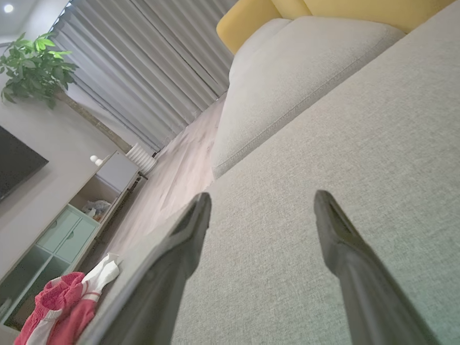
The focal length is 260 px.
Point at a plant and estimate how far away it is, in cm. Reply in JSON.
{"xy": [33, 68], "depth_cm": 247.0}
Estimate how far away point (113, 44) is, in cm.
325.5
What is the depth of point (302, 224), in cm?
23.0
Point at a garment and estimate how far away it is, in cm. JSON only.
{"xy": [67, 303], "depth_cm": 41.5}
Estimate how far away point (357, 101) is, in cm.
31.5
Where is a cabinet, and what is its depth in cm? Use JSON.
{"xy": [57, 237], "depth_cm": 192.8}
